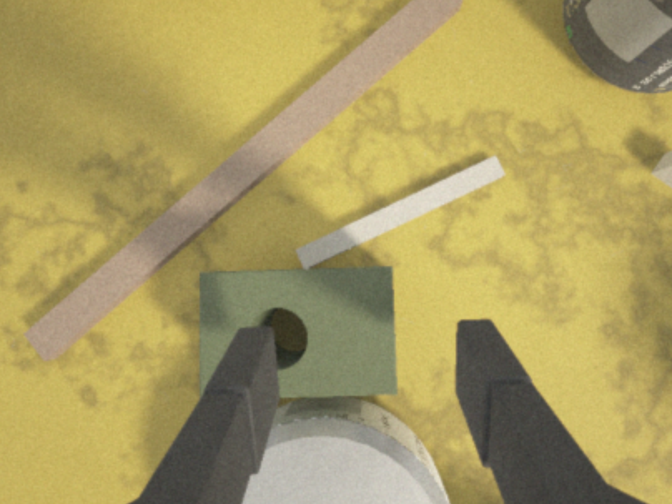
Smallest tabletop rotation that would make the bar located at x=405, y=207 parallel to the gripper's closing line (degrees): 23
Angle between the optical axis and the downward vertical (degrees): 5
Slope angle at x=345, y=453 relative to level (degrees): 0
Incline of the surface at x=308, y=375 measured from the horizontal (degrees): 0
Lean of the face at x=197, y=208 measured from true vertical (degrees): 90
